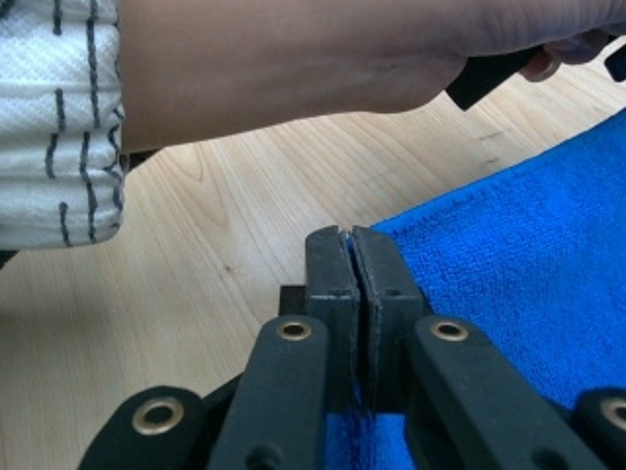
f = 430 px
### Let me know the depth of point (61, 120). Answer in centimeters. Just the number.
10.1

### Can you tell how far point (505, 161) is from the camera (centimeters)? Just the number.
27.8

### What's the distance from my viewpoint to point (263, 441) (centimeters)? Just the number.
4.8

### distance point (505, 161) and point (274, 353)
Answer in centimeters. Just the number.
25.9

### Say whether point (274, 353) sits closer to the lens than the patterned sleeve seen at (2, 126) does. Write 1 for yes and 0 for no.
1

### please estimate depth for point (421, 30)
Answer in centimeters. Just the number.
13.1

